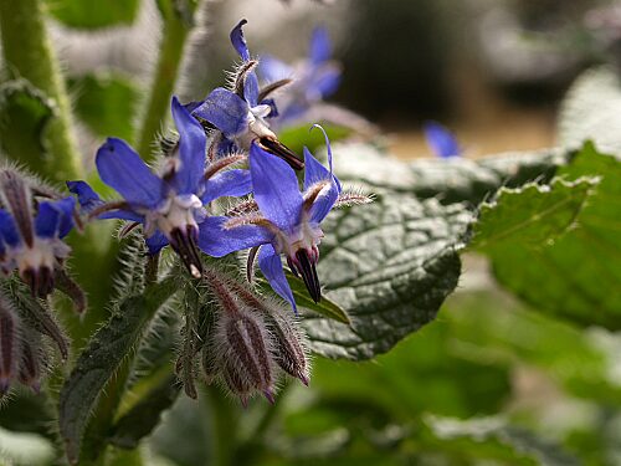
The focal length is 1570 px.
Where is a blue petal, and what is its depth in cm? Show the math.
Position in the image: (189, 149)
Endpoints: (175, 97), (191, 193)
Apparent size = √((191 − 175)² + (193 − 97)²) = 97 px
Physical size ≈ 1.1 cm
Distance = focal length × physical size ÷ apparent size = 1570 × 1.1 ÷ 97 = 17.8 cm
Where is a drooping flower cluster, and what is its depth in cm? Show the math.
Position in the image: (227, 230)
Endpoints: (231, 32), (268, 398)
Apparent size = √((268 − 231)² + (398 − 32)²) = 368 px
Physical size ≈ 4.3 cm
Distance = focal length × physical size ÷ apparent size = 1570 × 4.3 ÷ 368 = 18.3 cm
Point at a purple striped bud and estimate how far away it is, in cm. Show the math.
Position in the image: (246, 353)
Endpoints: (235, 313), (268, 399)
Apparent size = √((268 − 235)² + (399 − 313)²) = 92 px
Physical size ≈ 1.1 cm
Distance = focal length × physical size ÷ apparent size = 1570 × 1.1 ÷ 92 = 18.8 cm
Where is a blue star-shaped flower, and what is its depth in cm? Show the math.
Position in the image: (280, 220)
Endpoints: (258, 265), (326, 138)
Apparent size = √((326 − 258)² + (265 − 138)²) = 144 px
Physical size ≈ 1.7 cm
Distance = focal length × physical size ÷ apparent size = 1570 × 1.7 ÷ 144 = 18.5 cm
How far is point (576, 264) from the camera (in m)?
0.276
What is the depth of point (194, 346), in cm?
18.7
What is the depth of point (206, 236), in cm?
18.4
